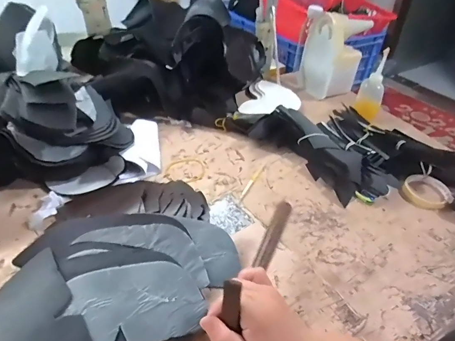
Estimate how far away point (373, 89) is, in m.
0.81
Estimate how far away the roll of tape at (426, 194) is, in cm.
66.6
